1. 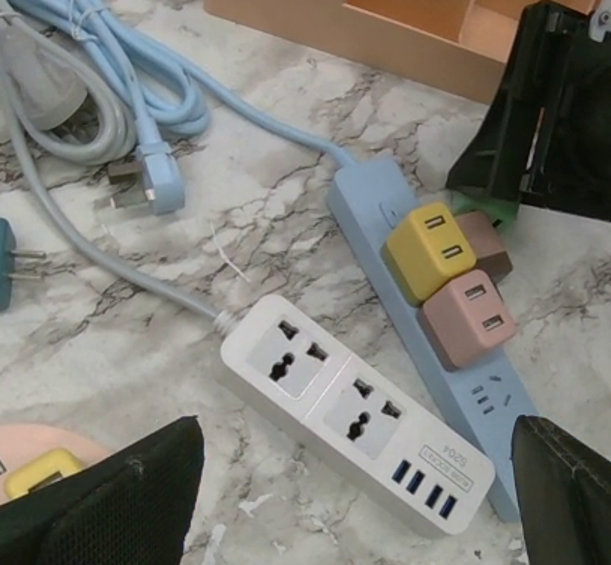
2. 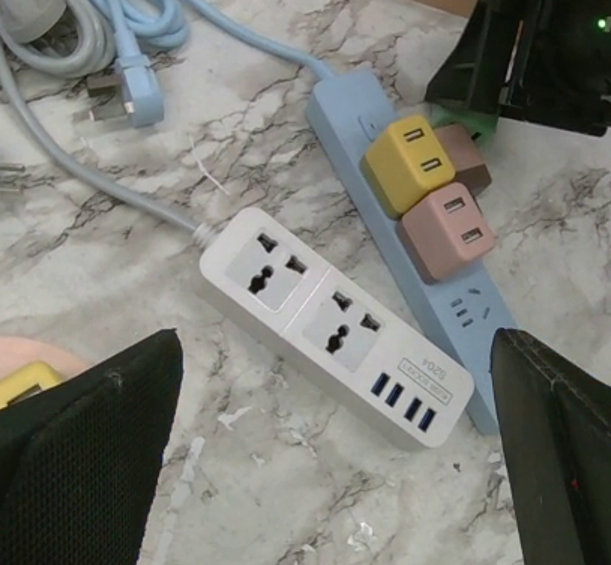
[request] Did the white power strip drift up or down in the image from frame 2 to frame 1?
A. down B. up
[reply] A. down
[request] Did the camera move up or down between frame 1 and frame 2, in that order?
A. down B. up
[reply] A. down
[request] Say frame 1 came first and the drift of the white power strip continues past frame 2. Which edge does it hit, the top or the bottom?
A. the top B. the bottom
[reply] A. the top
